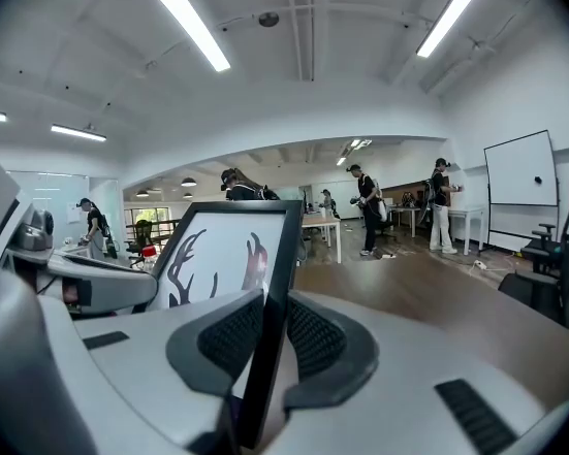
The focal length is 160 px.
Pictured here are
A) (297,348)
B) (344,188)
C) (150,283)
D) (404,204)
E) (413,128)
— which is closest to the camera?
(297,348)

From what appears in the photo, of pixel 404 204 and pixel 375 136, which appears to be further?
pixel 404 204

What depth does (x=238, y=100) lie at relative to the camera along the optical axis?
95.14 inches

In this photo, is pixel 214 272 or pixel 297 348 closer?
pixel 297 348

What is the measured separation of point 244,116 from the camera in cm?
251.2

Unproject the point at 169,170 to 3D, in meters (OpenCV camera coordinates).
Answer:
(-2.661, -1.288, 2.966)

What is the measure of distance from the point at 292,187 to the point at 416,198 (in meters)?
3.71

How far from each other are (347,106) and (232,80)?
7.529ft

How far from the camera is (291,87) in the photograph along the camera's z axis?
228.4cm

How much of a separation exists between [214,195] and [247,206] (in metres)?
5.35

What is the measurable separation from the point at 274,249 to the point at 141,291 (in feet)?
0.42

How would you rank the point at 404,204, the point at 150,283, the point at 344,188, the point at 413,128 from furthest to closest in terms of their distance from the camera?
the point at 344,188 → the point at 404,204 → the point at 413,128 → the point at 150,283

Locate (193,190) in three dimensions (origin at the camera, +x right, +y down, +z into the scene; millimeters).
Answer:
(-3127, -1251, 4788)

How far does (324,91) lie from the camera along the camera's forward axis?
2.25 metres

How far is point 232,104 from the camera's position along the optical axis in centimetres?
245.0

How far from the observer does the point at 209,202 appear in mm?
172

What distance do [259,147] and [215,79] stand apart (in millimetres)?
1768

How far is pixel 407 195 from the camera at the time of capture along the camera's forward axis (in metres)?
3.45

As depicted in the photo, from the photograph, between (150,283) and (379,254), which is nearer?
(150,283)

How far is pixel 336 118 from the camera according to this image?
2358mm

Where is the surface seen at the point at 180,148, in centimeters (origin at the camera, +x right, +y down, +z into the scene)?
(-229.2, -172.4, 276.7)

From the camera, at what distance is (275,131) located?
2.55 m

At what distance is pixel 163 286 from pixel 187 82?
3.97 meters
